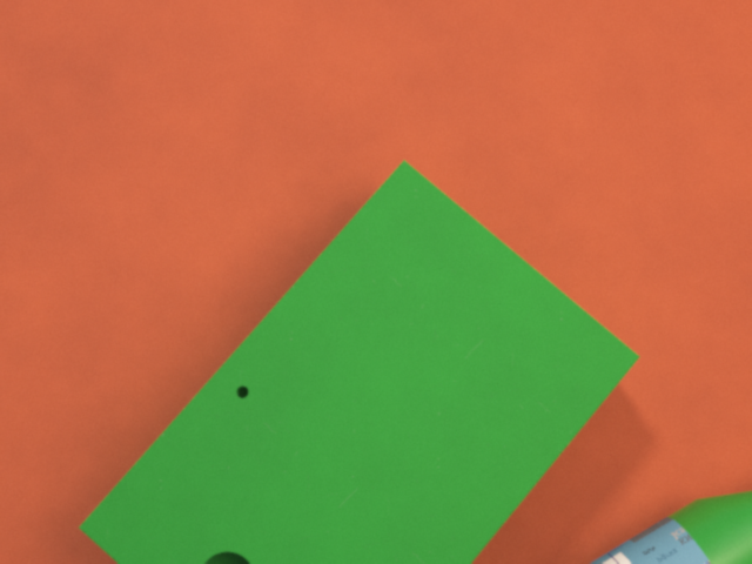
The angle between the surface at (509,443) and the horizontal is 0°.
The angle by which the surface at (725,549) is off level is 16°.
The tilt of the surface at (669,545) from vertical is 43°.
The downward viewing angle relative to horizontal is 80°.
